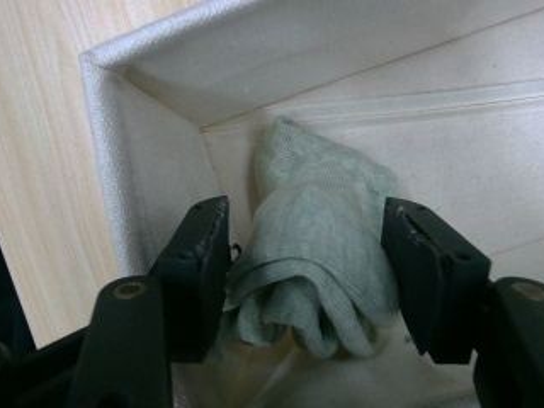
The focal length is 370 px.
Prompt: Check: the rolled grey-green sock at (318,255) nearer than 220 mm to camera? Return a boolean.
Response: True

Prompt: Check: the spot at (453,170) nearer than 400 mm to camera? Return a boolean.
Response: True

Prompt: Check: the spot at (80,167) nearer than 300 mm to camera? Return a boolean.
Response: True

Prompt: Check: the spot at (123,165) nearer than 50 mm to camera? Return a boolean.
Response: False

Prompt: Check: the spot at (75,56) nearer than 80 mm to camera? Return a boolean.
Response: False

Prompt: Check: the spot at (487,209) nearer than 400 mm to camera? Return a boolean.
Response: True

